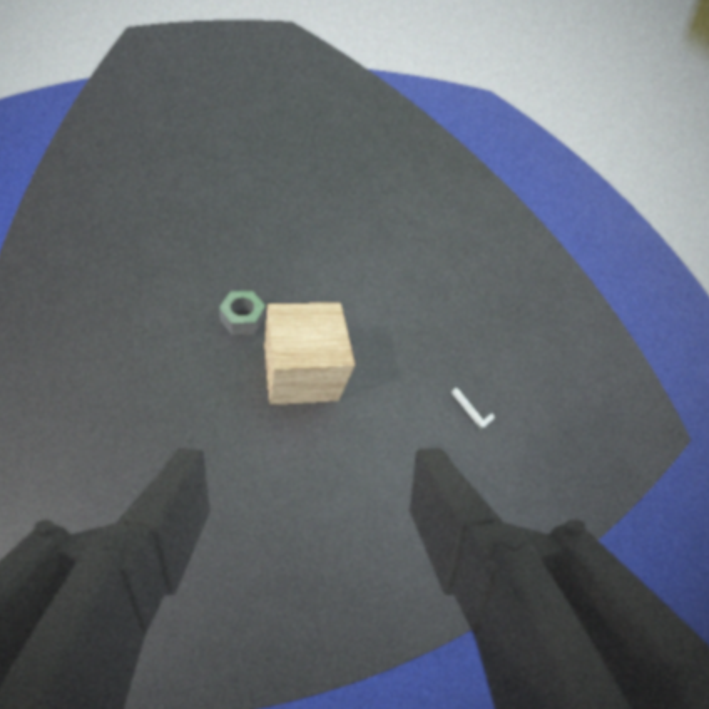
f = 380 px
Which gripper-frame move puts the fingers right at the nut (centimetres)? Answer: left 6.0 centimeters, up 4.0 centimeters, forward 21.7 centimeters
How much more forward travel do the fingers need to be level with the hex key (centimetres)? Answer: 17.6 centimeters
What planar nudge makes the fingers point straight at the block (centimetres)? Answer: left 0.2 centimeters, up 1.4 centimeters
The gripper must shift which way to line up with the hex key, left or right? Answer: right
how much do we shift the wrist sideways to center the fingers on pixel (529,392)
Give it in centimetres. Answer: right 20.3 centimeters
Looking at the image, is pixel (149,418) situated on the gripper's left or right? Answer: left
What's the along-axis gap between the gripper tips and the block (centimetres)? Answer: 14.1 centimeters
